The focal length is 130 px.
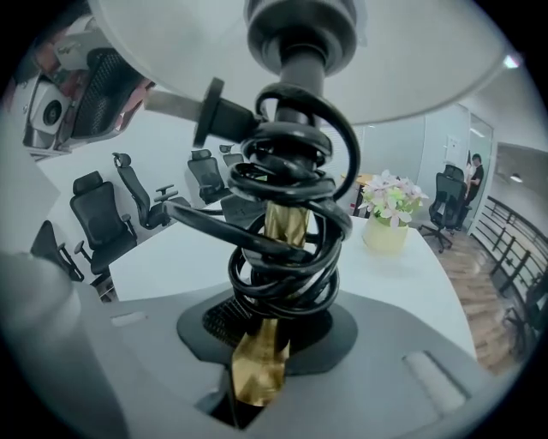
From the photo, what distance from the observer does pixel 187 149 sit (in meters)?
1.589

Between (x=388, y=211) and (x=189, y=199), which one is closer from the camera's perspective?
(x=388, y=211)

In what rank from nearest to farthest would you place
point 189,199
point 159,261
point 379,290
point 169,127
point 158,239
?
point 379,290 < point 159,261 < point 158,239 < point 169,127 < point 189,199

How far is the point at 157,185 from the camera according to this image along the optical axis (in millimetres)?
1348

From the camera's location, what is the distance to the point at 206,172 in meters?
1.767

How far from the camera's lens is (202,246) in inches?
12.66

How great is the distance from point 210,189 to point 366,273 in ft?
6.320

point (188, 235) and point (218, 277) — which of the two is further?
point (188, 235)

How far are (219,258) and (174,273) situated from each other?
0.112 m

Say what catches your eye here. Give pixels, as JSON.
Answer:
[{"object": "black cord", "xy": [287, 185]}]

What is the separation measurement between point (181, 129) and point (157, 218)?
1.316 metres

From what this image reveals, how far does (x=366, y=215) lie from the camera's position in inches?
65.66

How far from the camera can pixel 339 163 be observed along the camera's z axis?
1863 millimetres

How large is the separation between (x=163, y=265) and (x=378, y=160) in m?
2.479

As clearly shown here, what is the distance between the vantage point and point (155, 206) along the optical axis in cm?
120.0

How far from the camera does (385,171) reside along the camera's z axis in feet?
0.896

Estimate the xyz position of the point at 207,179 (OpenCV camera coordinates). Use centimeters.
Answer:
(-98.0, -54.6, 176.0)

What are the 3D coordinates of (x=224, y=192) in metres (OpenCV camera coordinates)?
(-0.694, -0.339, 1.751)
